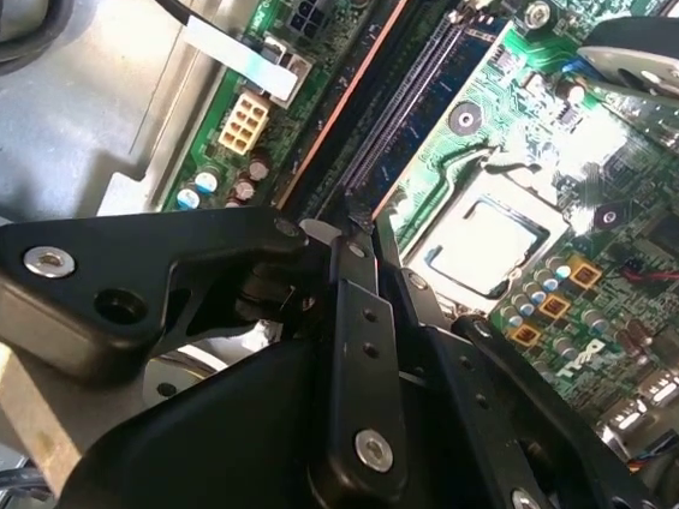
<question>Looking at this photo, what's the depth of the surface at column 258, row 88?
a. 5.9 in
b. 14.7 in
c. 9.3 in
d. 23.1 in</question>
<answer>a.</answer>
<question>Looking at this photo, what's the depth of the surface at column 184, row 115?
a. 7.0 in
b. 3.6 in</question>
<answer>a.</answer>
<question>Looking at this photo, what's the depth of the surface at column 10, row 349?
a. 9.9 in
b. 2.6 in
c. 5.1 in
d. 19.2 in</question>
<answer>b.</answer>
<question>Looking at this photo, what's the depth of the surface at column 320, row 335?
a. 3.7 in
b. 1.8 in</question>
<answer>a.</answer>
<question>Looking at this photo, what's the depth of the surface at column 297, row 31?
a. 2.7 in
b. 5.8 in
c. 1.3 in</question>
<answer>b.</answer>
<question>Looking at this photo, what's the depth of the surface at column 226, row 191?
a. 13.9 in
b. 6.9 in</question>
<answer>b.</answer>
